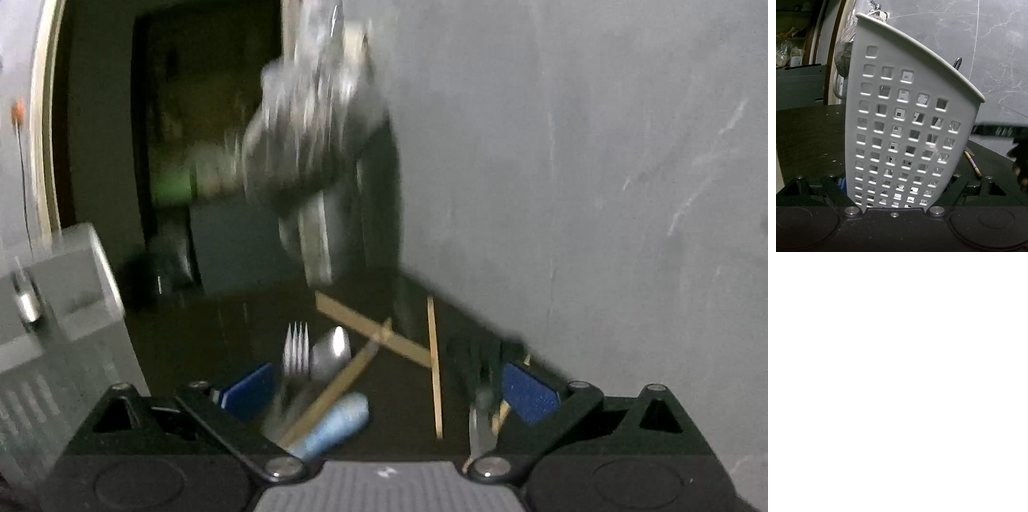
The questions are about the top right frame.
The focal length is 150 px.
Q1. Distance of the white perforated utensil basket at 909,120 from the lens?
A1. 3.0 in

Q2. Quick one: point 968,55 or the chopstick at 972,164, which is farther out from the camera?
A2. point 968,55

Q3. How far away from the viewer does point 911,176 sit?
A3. 3.5 in

